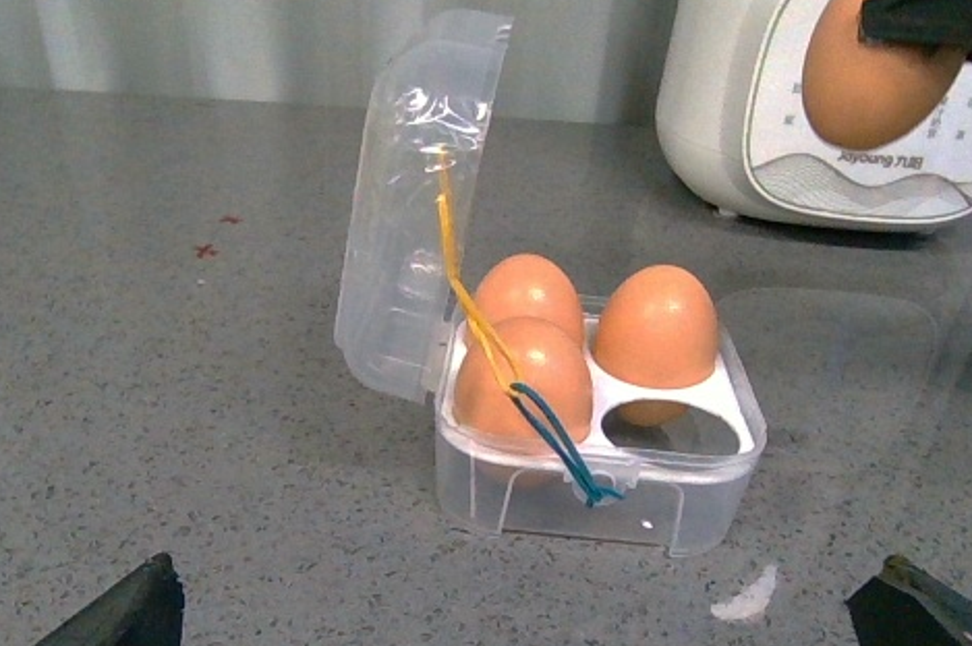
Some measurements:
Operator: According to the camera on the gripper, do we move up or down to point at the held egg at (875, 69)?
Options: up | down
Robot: up
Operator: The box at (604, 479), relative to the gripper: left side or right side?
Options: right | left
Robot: right
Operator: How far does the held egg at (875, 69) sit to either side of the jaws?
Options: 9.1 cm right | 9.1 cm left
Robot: 9.1 cm right
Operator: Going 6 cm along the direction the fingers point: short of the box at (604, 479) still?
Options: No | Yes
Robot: Yes
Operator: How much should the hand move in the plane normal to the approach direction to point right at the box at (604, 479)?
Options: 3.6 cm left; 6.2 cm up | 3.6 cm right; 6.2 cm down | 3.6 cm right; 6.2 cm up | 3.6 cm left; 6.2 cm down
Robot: 3.6 cm right; 6.2 cm down
